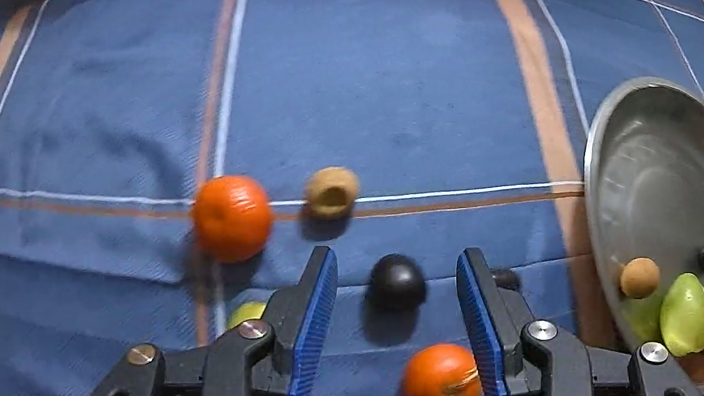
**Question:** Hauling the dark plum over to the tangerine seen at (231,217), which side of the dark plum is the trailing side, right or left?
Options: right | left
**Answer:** right

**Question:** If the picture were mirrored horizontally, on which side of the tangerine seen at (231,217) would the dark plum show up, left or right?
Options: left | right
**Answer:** left

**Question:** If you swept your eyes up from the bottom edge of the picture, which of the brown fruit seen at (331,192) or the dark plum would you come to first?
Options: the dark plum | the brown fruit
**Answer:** the dark plum

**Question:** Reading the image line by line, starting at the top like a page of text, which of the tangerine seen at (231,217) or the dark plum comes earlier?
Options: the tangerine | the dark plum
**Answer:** the tangerine

